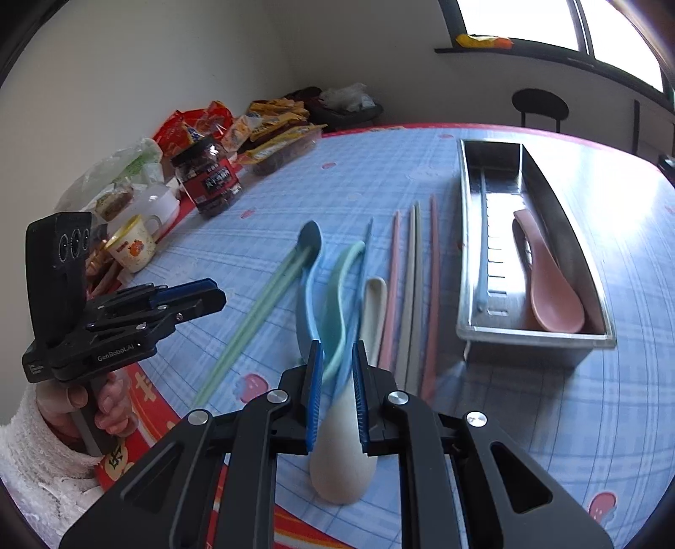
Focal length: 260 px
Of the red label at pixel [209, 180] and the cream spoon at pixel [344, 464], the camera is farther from the red label.
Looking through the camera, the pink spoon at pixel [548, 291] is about 13 cm away.
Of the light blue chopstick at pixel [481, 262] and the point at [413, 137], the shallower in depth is the light blue chopstick at pixel [481, 262].
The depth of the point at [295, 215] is 33 cm.
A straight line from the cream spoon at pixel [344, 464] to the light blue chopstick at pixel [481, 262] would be 17 cm long.
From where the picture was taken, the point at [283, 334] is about 20 cm away.
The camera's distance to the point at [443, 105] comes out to 92 cm.
